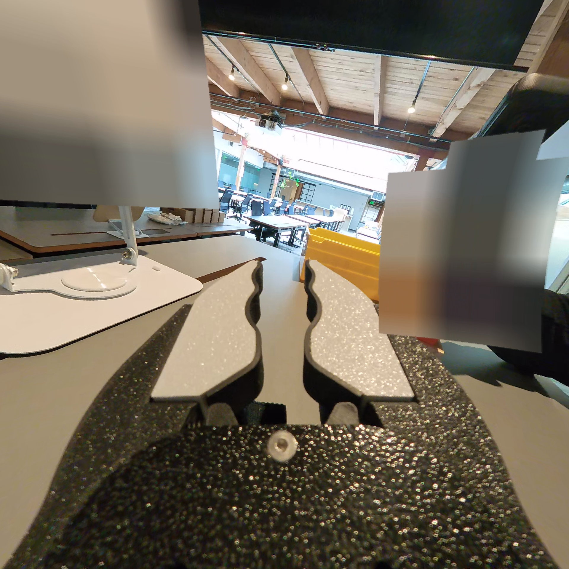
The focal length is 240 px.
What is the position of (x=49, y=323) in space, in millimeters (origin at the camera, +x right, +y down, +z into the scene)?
(-213, 35, 216)

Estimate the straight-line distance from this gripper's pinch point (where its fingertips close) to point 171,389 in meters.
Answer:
0.093

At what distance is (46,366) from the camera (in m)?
0.182

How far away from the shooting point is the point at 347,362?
0.072m

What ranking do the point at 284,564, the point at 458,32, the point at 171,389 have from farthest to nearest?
the point at 458,32 → the point at 171,389 → the point at 284,564

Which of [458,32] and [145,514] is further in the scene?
[458,32]

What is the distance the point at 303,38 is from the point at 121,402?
116.34 inches

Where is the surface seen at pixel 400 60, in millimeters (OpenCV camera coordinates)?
(1641, -3167, 3368)

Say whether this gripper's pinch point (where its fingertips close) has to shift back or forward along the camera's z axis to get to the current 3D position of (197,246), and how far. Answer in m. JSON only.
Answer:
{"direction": "forward", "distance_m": 0.415}

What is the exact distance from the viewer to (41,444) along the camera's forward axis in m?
0.137

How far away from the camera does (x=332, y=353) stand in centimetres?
7.6

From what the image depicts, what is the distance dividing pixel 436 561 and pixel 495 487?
0.022 m

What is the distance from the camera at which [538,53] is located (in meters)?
1.331

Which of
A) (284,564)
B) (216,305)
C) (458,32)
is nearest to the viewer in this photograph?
(284,564)

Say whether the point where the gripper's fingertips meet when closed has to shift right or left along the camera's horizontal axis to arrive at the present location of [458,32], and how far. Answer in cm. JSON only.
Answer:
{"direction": "right", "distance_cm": 114.0}

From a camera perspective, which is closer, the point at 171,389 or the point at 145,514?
the point at 145,514

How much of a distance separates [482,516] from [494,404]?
1.162ft

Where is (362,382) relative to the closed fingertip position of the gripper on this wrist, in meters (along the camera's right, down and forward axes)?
(0.022, 0.037, -0.077)

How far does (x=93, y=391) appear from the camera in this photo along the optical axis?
17.4 cm

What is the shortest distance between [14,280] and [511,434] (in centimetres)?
55.0

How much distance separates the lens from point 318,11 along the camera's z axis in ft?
6.267

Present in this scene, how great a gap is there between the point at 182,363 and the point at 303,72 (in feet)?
17.209

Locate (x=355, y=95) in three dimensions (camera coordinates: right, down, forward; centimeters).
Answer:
(139.7, -372.6, 470.0)

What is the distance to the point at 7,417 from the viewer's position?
14.4cm

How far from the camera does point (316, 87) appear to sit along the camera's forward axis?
4.555m

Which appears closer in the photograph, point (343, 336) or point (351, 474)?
point (351, 474)
